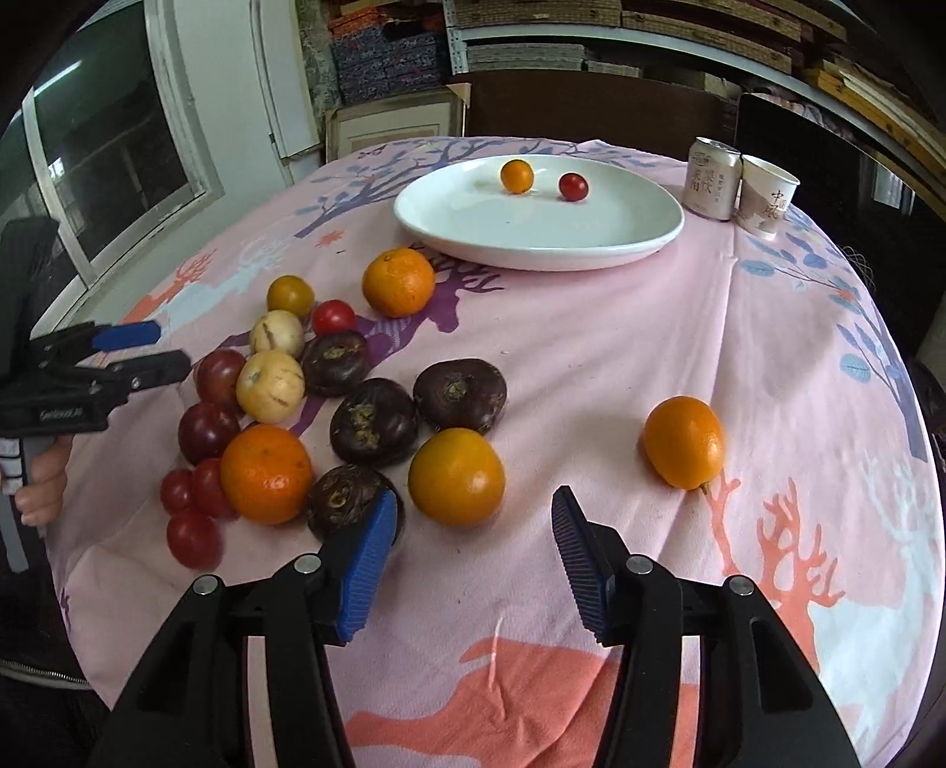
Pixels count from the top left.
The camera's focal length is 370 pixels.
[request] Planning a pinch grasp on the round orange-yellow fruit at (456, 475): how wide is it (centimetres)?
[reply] 3.7 cm.
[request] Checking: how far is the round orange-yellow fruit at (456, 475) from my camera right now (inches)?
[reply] 5.1 in.
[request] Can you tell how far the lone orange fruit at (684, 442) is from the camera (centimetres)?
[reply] 13.1 cm.
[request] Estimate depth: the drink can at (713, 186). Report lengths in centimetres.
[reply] 28.0 cm.
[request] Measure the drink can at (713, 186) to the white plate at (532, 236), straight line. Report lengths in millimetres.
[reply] 231 mm.
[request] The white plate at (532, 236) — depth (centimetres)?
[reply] 27.6 cm.
